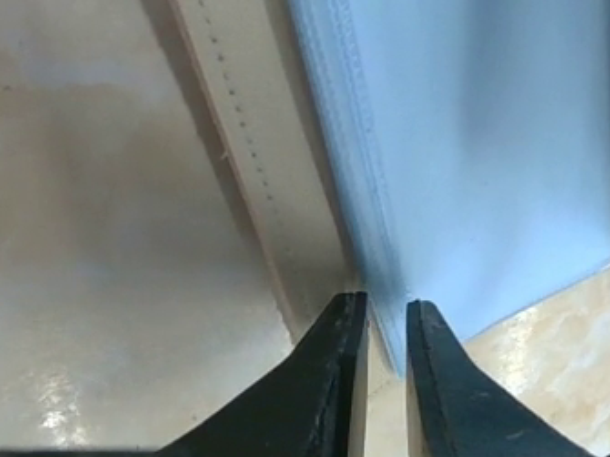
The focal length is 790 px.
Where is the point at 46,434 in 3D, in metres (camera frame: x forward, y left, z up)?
(0.140, 0.044, -0.035)

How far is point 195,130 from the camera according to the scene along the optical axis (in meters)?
0.125

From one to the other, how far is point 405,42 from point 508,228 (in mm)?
49

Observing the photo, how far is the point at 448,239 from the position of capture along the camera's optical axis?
150 mm

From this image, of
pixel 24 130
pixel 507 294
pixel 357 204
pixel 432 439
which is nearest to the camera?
pixel 432 439

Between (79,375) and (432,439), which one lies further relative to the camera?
(79,375)

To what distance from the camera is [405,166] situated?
0.137 meters

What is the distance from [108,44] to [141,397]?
6.5cm

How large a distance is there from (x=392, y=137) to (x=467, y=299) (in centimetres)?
4.5

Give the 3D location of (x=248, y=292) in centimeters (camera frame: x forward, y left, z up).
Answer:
(14.5, 1.0, -1.2)

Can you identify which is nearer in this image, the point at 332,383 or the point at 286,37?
the point at 332,383

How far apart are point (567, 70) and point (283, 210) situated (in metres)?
0.059

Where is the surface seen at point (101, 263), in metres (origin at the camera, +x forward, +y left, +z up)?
(0.129, 0.032, -0.006)

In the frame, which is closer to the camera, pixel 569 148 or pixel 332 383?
pixel 332 383

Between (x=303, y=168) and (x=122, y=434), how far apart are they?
0.197 ft

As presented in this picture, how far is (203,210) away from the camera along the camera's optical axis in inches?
5.24

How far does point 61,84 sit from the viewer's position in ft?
0.371

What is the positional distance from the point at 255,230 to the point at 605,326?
11.6 cm

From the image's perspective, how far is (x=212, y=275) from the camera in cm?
14.0

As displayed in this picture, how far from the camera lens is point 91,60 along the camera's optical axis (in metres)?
0.114

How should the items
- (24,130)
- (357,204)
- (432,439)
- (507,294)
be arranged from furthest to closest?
(507,294) > (357,204) > (24,130) > (432,439)

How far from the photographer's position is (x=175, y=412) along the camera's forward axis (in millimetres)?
151

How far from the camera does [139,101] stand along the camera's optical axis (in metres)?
0.119
